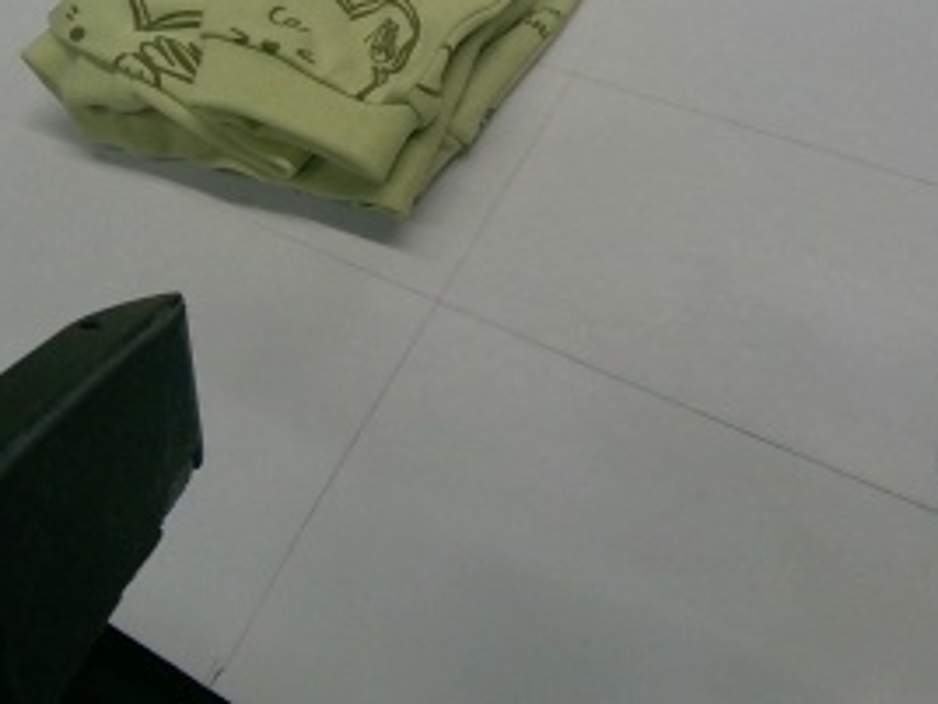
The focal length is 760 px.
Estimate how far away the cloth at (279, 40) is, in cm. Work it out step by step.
Physical size ≈ 16.2 cm
Endpoints: (36, 40), (551, 40)
Size in pixels = 551 - 36 = 515 px
Depth = focal length * physical size / size in pixels = 760 * 16.2 / 515 = 23.9 cm
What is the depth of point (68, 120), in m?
0.261
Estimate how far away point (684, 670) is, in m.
0.165
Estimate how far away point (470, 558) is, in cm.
18.0
